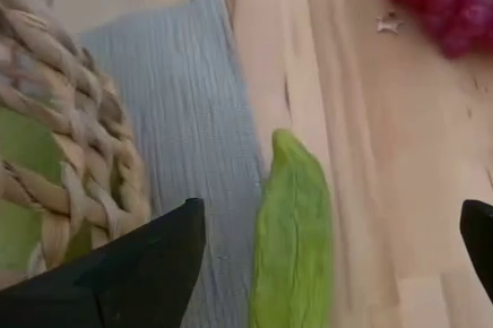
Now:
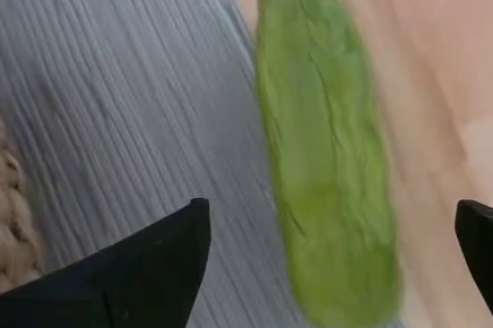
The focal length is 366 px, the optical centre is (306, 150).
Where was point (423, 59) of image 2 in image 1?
[381, 222]
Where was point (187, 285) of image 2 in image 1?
on the gripper
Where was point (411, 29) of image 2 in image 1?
[376, 199]
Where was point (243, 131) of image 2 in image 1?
[245, 244]
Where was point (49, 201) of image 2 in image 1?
hidden
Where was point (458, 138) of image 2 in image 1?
[395, 287]
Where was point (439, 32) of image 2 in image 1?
[396, 205]
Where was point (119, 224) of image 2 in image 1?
hidden
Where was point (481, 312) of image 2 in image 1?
out of view
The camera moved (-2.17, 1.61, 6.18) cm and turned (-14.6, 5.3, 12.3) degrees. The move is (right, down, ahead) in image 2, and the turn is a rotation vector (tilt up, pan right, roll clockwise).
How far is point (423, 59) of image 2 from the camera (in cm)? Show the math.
In image 1: (381, 222)
Lens distortion: small
Corrected for the turn = (381, 222) rotated by (14.6, -5.3, -12.3) degrees = (349, 115)
Parallax in x = 349 - 423 = -74 px
Pixels from centre = 349 - 306 = 43 px
Depth = (focal length × move right - pixels from centre × move ahead) / parallax = (366 × (-2.17) - 43 × 6.18) / (-74) = (-794.22 - 265.74) / (-74) = -1059.96 / (-74) = 14.3 cm
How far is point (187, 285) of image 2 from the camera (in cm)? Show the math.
In image 1: it moves with the camera, so can't triangulate
Estimated depth ≈ 8.7 cm
